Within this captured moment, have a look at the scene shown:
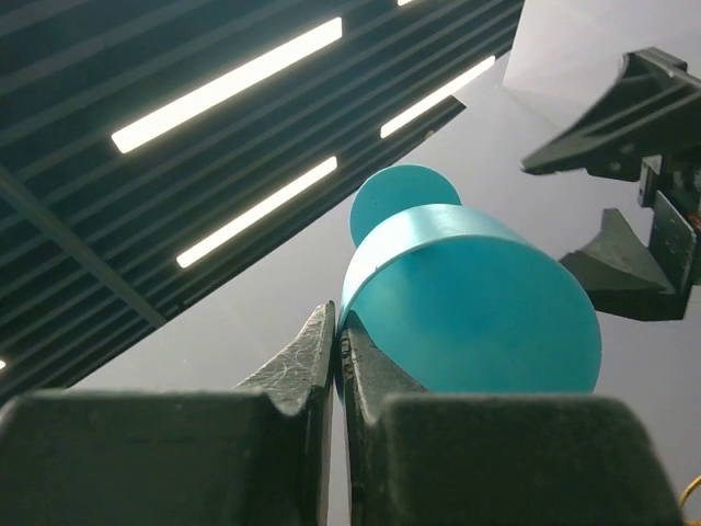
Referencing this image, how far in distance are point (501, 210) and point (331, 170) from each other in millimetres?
2134

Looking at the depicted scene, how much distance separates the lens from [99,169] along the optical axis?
1.752 m

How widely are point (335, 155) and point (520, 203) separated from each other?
2087mm

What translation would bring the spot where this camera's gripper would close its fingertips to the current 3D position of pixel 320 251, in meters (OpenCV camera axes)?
(-0.042, -0.047, 0.705)

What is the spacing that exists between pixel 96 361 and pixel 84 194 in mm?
1234

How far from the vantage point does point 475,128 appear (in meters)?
0.964

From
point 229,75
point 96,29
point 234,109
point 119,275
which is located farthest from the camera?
point 119,275

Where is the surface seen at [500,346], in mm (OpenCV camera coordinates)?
(57, 29, 154)

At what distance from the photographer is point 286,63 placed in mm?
2021

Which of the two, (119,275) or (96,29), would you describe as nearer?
(96,29)

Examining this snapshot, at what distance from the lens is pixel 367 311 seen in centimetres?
16.8

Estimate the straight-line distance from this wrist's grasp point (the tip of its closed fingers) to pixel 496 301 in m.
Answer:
0.058

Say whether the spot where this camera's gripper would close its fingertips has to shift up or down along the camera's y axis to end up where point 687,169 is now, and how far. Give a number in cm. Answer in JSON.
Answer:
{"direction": "up", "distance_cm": 7.2}

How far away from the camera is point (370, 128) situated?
291.2 cm

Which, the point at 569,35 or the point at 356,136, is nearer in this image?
the point at 569,35

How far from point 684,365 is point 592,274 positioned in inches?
26.68

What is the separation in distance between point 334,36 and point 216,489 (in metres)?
2.394

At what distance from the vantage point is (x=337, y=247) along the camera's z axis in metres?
0.858

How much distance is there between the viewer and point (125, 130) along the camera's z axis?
1.699 meters

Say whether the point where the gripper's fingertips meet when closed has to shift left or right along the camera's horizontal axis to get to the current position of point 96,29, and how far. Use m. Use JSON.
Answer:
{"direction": "left", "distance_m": 0.825}

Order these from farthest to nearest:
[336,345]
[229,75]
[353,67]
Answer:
[353,67] → [229,75] → [336,345]

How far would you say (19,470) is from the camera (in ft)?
0.100

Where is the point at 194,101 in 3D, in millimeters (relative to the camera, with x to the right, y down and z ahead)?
(-631, -700, 1819)

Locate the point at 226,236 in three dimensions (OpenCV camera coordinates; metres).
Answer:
(-0.696, -0.178, 2.573)

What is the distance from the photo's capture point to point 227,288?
2.684ft

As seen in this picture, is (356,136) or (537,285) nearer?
(537,285)

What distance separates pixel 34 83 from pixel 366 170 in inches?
84.89
